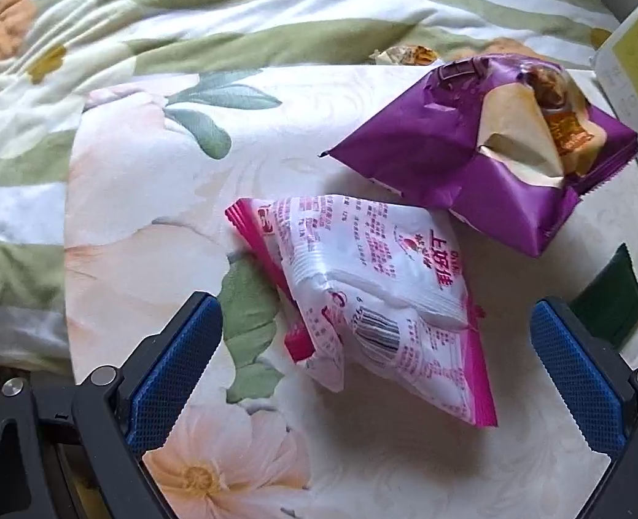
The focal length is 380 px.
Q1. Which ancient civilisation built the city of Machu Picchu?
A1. Machu Picchu was built by the Inca civilisation.

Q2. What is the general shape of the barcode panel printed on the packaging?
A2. Roughly rectangular

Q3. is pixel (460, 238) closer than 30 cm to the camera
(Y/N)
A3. Y

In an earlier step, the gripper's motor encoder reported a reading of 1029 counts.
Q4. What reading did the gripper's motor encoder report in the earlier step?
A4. 1029 counts

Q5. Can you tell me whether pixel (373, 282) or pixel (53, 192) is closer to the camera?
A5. pixel (373, 282)

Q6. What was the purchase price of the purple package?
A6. The price of the purple package cannot be determined from the photo.

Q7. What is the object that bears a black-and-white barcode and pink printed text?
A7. A snack packet

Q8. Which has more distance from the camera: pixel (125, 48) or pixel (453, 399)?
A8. pixel (125, 48)

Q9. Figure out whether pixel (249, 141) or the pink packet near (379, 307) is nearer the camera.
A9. the pink packet near (379, 307)

